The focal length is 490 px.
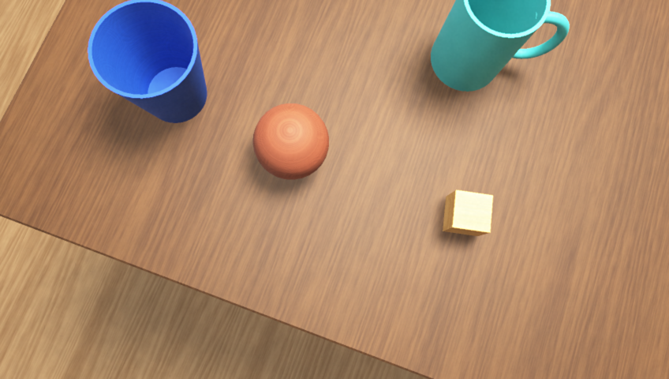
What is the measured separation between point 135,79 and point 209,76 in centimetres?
7.2

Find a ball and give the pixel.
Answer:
(290, 141)

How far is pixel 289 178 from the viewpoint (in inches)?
17.61

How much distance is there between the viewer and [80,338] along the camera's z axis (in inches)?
50.98

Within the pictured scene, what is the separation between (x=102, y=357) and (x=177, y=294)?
248 millimetres

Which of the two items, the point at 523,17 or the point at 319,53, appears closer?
the point at 523,17

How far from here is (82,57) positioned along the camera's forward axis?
1.642 feet

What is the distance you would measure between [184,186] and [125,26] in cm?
15.4

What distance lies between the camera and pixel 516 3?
0.453 meters

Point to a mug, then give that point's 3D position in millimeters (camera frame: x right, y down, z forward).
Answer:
(484, 49), at (131, -122, 424)

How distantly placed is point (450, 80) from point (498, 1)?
84 mm

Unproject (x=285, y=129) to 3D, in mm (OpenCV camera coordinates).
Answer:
(-42, -52, 421)

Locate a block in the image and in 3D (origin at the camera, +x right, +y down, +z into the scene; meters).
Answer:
[468,213], at (0.124, 0.022, 0.451)

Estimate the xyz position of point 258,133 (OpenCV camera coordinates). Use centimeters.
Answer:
(-6.8, -5.0, 43.5)

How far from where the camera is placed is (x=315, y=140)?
430mm

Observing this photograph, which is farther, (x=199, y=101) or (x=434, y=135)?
(x=434, y=135)

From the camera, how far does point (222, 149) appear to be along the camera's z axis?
489mm

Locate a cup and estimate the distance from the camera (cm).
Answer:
(150, 58), 47.3 cm

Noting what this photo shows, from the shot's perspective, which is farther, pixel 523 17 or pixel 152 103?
pixel 523 17

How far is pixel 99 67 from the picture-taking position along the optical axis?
1.316ft

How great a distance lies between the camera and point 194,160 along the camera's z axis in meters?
0.485
